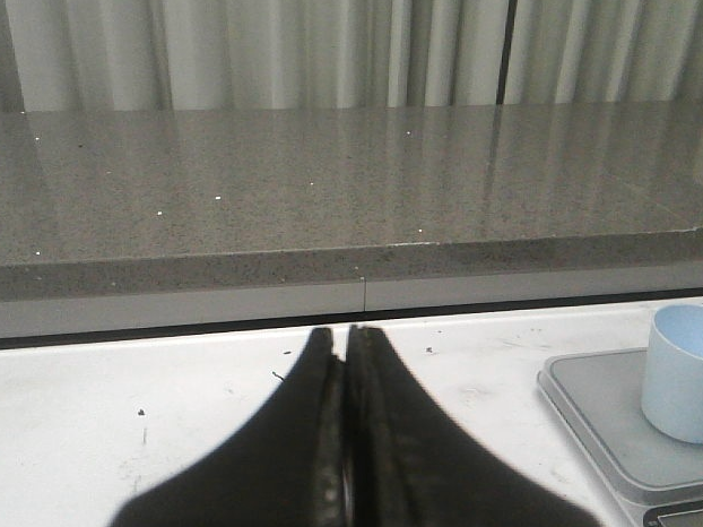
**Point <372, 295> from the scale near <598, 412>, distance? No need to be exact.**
Approx. 0.25 m.

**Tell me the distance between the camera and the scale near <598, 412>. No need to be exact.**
Approx. 0.45 m.

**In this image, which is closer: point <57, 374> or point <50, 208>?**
Point <57, 374>.

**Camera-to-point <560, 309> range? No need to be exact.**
Approx. 0.65 m.

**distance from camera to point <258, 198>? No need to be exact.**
Approx. 0.69 m.

